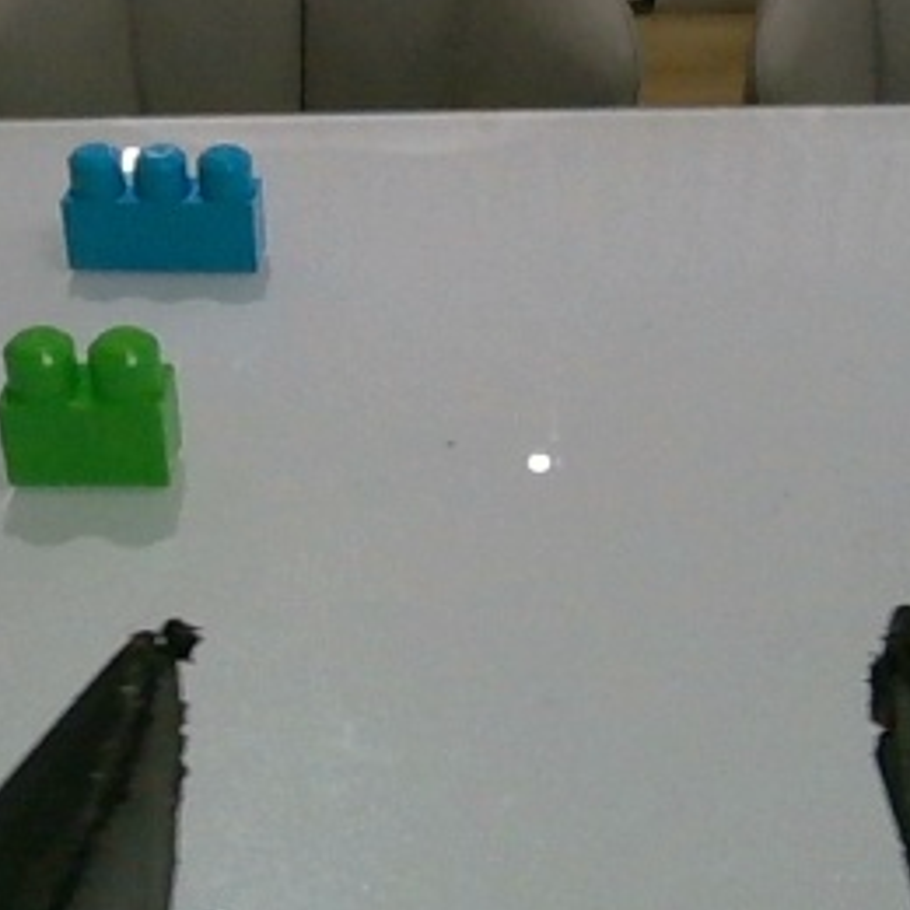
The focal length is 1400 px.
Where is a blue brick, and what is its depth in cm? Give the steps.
Pixel: (148, 222)
Endpoints: (64, 208), (260, 208)
Size in pixels = 260 - 64 = 196 px
Actual size ≈ 9.9 cm
Depth = focal length * actual size / size in pixels = 1400 * 9.9 / 196 = 70.7 cm
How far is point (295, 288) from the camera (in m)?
0.69
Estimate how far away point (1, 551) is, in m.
0.52
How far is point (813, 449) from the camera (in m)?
0.57
